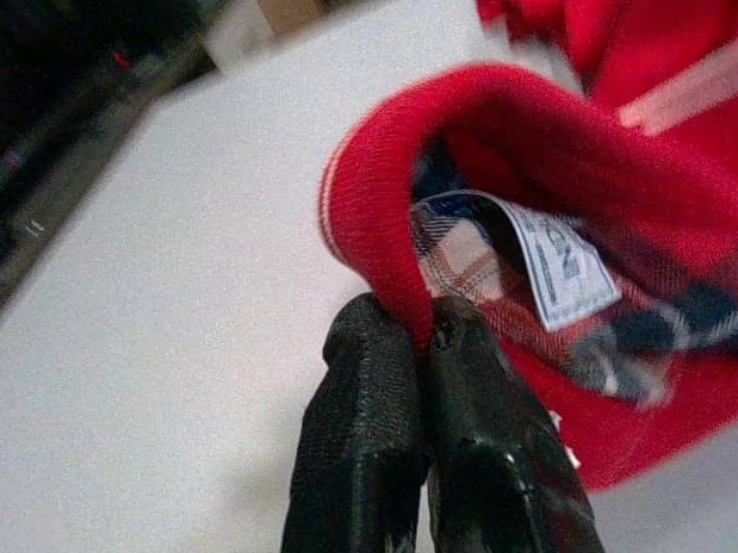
<question>How far off is pixel [367, 358] from pixel [543, 94] (inches)? A rough figure will do. Digits only.</question>
<answer>2</answer>
<question>Camera distance of pixel [367, 358] (inches)? A rough figure will do. Digits only.</question>
<answer>3</answer>
<question>Range to pixel [391, 368] (inches)? A rough figure will do. Digits only.</question>
<answer>3</answer>
<question>distance from camera to pixel [519, 244] (inches)? A rough figure will do. Digits only.</question>
<answer>4</answer>
